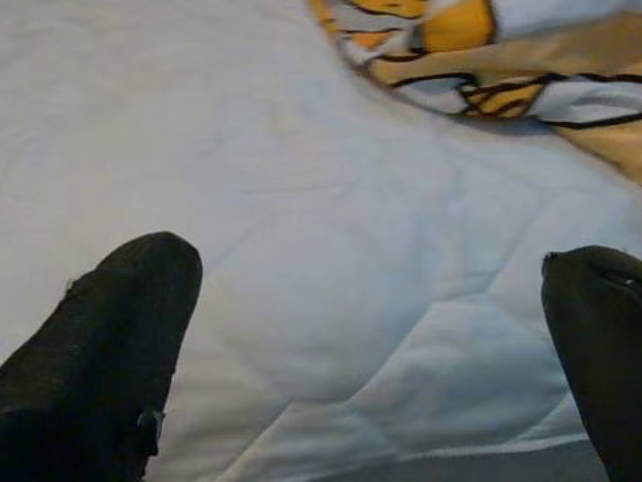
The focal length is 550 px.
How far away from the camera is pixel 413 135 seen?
41.2cm

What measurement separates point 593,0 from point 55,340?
0.395 m

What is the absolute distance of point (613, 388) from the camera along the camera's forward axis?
0.078 m

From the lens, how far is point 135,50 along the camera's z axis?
1.857 feet

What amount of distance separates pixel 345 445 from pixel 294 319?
86 mm

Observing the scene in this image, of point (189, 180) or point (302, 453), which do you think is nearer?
point (302, 453)

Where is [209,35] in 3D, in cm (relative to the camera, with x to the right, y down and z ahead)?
(-11.8, -21.6, 57.1)

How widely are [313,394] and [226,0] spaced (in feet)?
1.601

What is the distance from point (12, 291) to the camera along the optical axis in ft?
1.164

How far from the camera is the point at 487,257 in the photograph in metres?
0.349

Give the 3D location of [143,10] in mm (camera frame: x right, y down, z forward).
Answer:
(-209, -273, 640)

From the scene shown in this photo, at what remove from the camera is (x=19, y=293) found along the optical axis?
35.4cm

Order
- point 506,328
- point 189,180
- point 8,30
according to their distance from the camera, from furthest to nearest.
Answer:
point 8,30, point 189,180, point 506,328

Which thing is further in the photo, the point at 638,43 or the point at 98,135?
the point at 98,135

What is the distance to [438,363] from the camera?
0.335 metres

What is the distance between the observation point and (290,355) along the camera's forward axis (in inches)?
13.02

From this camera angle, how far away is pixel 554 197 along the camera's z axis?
1.199ft

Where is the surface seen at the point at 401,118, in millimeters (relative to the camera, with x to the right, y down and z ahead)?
(64, -96, 428)

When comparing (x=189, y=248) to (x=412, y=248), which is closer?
(x=189, y=248)

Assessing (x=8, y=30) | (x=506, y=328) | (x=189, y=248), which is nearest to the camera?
(x=189, y=248)

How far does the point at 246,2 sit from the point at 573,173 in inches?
16.79

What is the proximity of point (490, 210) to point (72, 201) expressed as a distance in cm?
29.8
